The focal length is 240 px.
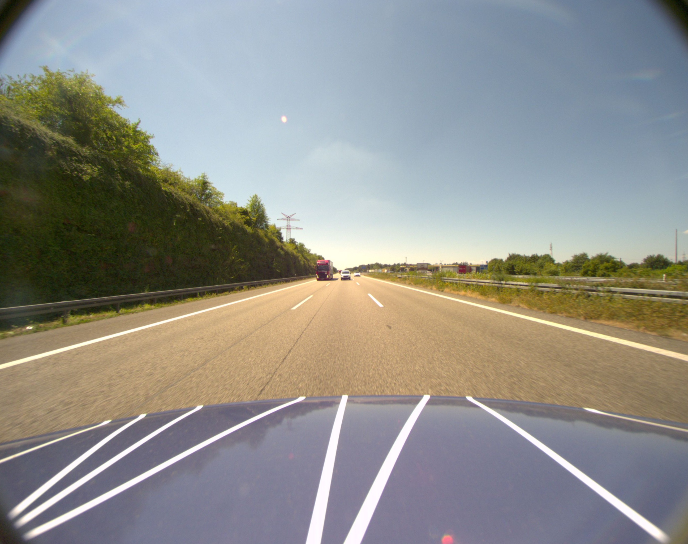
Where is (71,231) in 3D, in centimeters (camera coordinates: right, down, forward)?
(-1330, -211, 1174)

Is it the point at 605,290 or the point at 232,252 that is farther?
the point at 232,252

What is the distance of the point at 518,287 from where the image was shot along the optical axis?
36.8 feet

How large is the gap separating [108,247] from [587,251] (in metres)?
112

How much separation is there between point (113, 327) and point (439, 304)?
12.6 m

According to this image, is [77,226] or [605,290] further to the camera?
[77,226]

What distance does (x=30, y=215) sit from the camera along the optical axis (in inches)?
409

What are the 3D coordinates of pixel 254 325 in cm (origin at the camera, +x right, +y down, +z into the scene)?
(-295, 165, 788)

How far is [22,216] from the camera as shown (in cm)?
1003

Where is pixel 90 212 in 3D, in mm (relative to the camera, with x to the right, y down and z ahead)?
(-13348, -3262, 12643)

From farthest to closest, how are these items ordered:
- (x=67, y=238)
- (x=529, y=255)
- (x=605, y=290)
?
1. (x=529, y=255)
2. (x=67, y=238)
3. (x=605, y=290)

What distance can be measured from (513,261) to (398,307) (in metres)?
72.5

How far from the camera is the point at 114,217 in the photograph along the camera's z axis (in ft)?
45.6

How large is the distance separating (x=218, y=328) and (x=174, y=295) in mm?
7932

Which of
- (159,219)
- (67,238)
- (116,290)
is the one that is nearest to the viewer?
(67,238)

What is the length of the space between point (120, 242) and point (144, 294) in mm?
3707

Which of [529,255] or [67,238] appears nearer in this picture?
[67,238]

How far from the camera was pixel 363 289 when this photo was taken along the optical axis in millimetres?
20351

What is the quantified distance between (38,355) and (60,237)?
9.11m

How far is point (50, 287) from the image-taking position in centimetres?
1013

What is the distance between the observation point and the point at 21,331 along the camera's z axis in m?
8.02

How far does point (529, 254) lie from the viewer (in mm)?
75812

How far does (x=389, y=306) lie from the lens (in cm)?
1077
